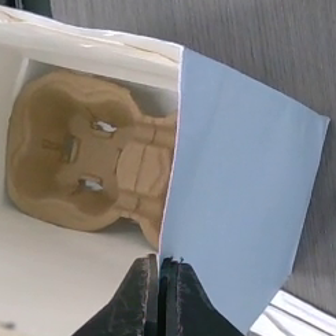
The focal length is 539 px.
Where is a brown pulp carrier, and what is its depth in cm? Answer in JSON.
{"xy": [85, 155], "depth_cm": 36.6}
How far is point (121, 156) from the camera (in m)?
0.356
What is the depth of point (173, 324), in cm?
9.7
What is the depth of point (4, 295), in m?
0.251
